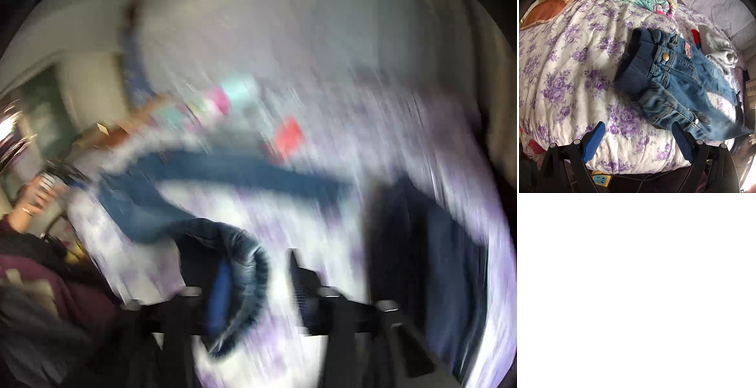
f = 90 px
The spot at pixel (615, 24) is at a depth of 20.6 centimetres.
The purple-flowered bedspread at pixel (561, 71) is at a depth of 14.2 centimetres.
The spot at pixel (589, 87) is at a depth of 15.2 centimetres.
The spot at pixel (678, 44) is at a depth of 22.1 centimetres.
